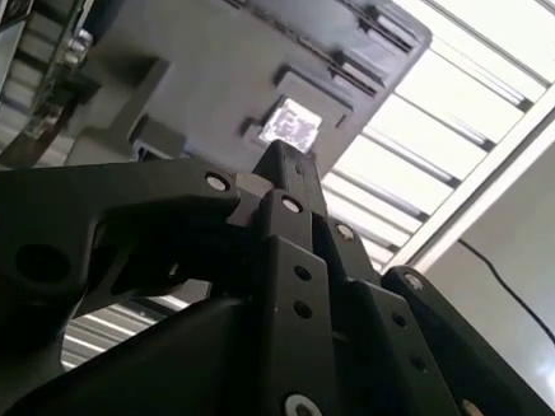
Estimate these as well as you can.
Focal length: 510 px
* **depth separation point (65, 104) to point (406, 238):** 122mm
* **point (148, 111) vs point (351, 400) depth delta:** 284mm
* **distance from camera to point (427, 392):** 76mm
* **closest between point (99, 177) and point (14, 372):** Point (14, 372)
* **point (14, 372) ↔ point (351, 400) distance:** 48mm
